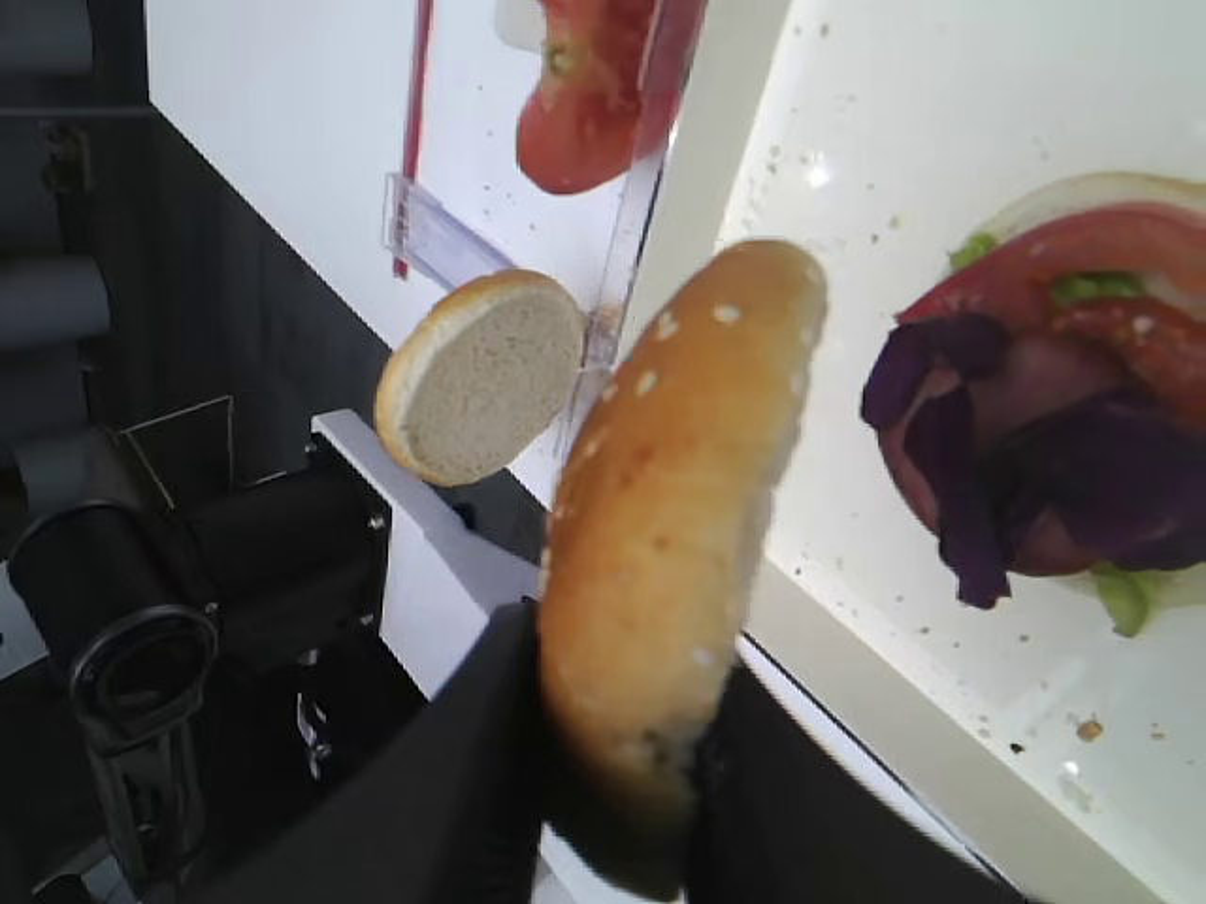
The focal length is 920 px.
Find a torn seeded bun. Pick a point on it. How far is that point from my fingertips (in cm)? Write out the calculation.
Where the fingertips would meet: at (606, 678), depth ~ 11.9 cm
Torn seeded bun: at (483, 375), depth ~ 32.6 cm
Forward = object depth - fingertip depth = 32.6 - 11.9 = 20.7 cm
Right of the fingertips ~ -4.4 cm
Down from the fingertips ~ -5.0 cm
Total distance = sqrt(forward**2 + right**2 + down**2) = sqrt(20.7**2 + (-4.4)**2 + (-5.0)**2) = 21.7 cm
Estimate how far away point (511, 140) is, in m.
0.371
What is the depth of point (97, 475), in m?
2.576
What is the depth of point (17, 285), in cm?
350.1
